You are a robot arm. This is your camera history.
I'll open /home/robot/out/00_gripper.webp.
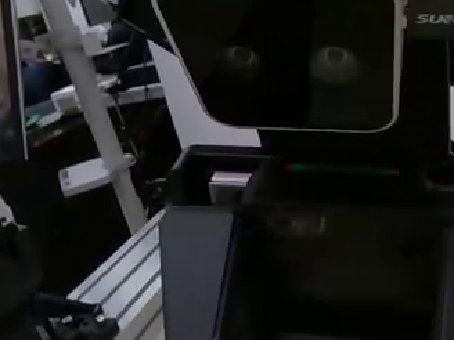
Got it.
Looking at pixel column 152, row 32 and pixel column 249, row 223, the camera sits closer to pixel column 249, row 223.
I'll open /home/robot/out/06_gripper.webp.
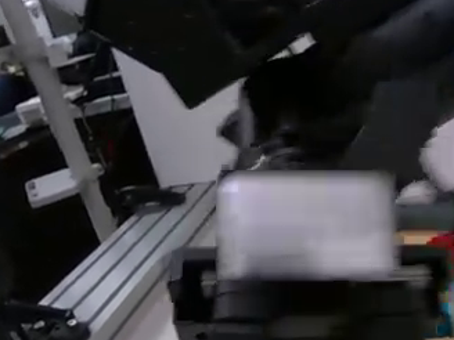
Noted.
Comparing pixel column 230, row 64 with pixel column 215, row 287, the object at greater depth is pixel column 230, row 64.
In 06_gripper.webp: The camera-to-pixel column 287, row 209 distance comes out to 121 mm.
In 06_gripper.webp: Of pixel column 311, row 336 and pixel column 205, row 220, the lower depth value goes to pixel column 311, row 336.
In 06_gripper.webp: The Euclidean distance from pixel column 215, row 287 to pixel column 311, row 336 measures 42 mm.
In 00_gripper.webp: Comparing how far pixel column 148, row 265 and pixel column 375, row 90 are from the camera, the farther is pixel column 148, row 265.
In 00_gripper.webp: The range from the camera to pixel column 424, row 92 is 112 mm.
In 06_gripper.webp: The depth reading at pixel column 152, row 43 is 229 mm.
